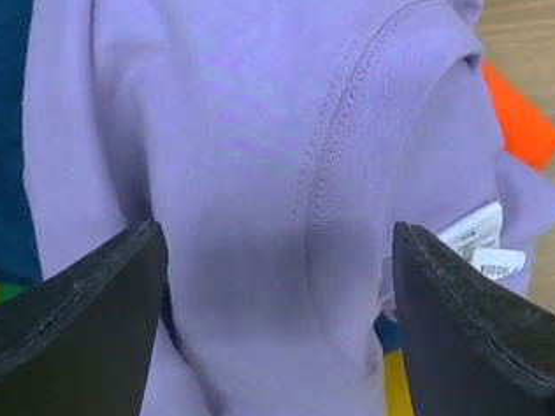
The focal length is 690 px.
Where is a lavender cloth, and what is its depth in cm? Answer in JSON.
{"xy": [253, 76], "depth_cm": 17.0}
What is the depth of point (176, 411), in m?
0.20
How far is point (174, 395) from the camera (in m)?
0.19
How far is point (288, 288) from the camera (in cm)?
17.9
